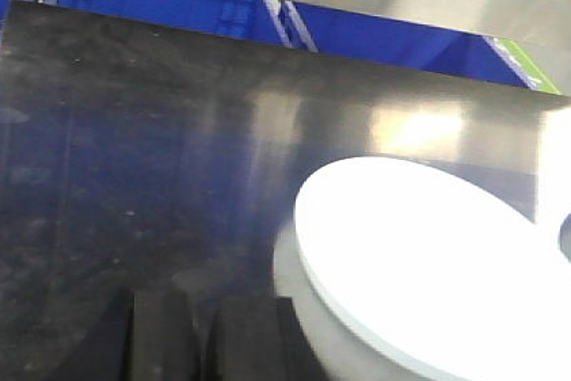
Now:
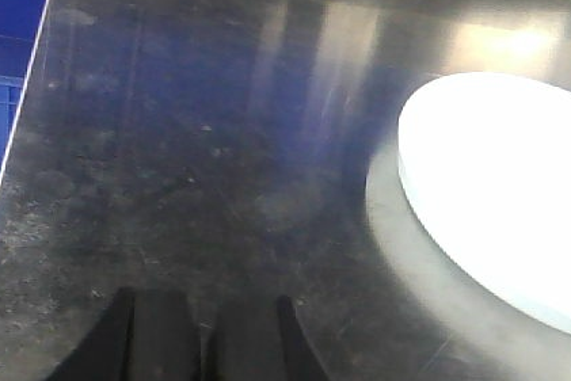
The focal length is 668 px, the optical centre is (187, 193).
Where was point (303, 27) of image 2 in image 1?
[216, 118]
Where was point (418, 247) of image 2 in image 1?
[315, 312]
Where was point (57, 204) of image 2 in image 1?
out of view
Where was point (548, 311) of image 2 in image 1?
[421, 364]
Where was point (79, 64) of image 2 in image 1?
[14, 158]
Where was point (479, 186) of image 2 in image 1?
[365, 256]
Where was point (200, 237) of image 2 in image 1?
hidden
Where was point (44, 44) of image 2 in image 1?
out of view
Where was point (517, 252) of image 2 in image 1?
[394, 314]
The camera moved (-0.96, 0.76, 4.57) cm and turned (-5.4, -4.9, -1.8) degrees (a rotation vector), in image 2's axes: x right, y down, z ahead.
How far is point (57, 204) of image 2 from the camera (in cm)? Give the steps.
Match in image 1: out of view, so can't triangulate
Estimated depth ≈ 29.5 cm
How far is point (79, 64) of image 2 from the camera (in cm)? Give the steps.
Match in image 1: (14, 158)
Lens distortion: small
With the camera's turn undone = (14, 158) rotated by (5.4, 4.9, 1.8) degrees = (75, 91)
Parallax in y = 91 − 64 = 27 px
Pixels from centre = 91 − 193 = -102 px
Depth = (focal length × move down − pixels from centre × move ahead) ÷ parallax = (668 × 0.76 − (-102) × 4.57) ÷ 27 = (507.68 − (-466.14)) ÷ 27 = 973.82 ÷ 27 = 36.1 cm
